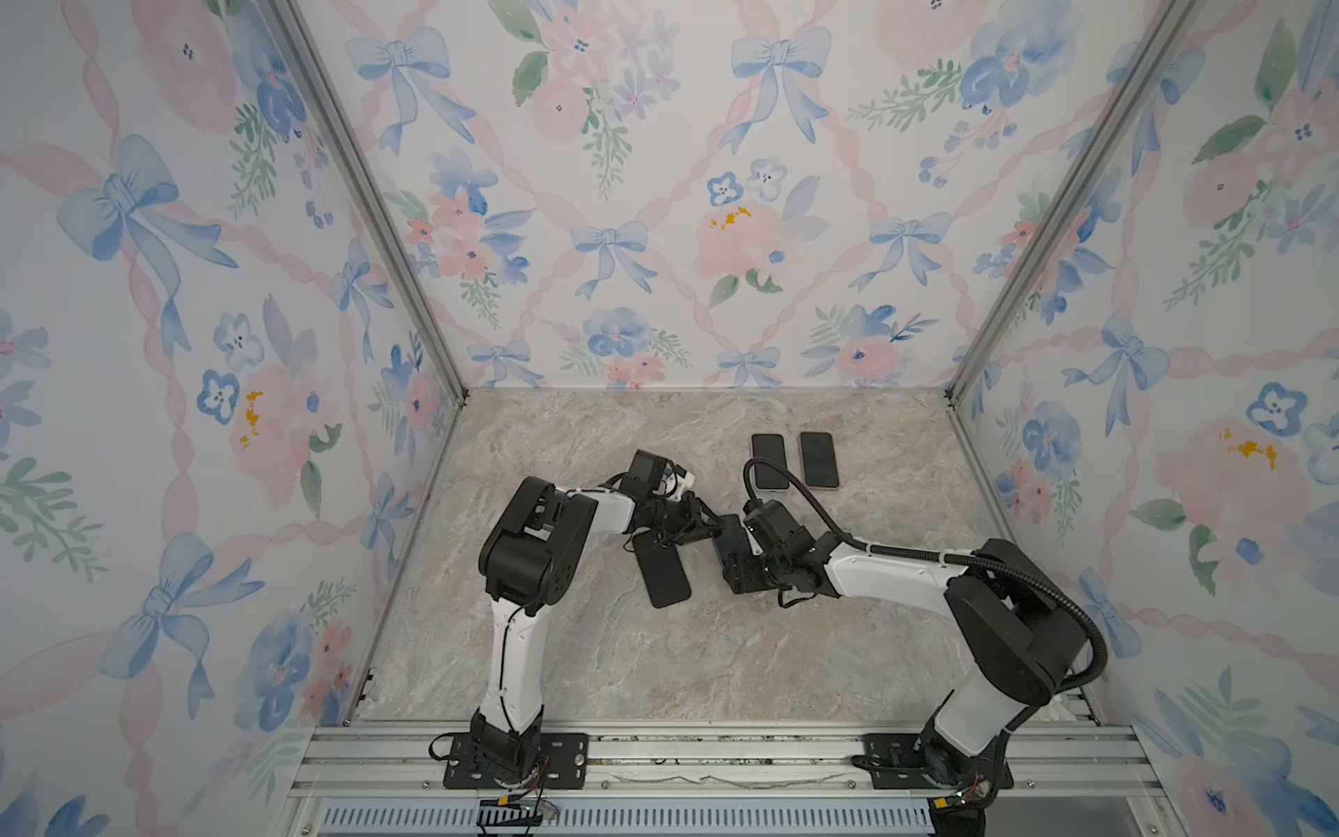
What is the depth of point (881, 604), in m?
0.911
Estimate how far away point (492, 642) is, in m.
0.608
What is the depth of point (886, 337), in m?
1.159
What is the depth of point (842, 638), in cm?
87.5
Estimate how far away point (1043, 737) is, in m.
0.796
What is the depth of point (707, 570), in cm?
95.4
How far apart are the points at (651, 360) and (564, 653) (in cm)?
65.3
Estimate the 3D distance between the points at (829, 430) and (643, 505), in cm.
56.4
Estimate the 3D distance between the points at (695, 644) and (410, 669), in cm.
46.4
